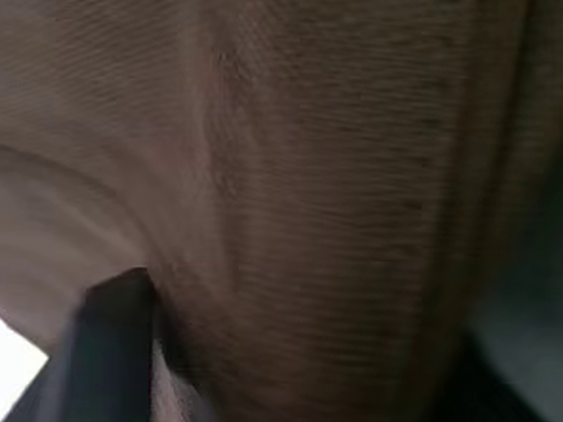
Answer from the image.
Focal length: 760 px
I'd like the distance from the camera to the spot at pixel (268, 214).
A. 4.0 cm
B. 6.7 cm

B. 6.7 cm

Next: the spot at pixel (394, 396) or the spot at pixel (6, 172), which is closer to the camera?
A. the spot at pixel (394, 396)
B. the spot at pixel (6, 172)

A. the spot at pixel (394, 396)

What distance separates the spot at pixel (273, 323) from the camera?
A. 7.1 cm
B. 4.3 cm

A. 7.1 cm

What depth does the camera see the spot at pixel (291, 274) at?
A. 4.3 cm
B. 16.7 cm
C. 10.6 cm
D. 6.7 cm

D. 6.7 cm

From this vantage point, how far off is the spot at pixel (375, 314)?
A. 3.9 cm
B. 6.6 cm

B. 6.6 cm

